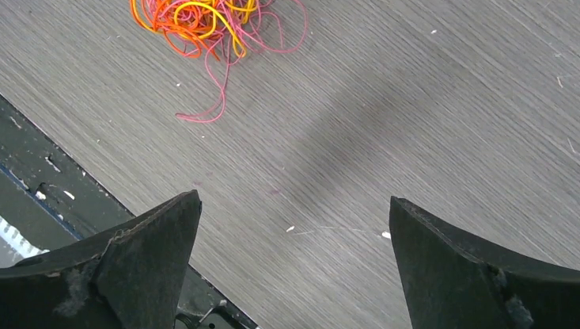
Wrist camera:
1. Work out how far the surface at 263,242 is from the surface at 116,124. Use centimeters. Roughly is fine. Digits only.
17
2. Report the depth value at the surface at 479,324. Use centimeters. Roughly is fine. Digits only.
7
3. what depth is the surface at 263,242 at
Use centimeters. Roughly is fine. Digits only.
31
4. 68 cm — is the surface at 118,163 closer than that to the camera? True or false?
true
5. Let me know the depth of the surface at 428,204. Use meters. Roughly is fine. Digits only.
0.27
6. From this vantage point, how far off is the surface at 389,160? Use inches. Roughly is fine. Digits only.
11
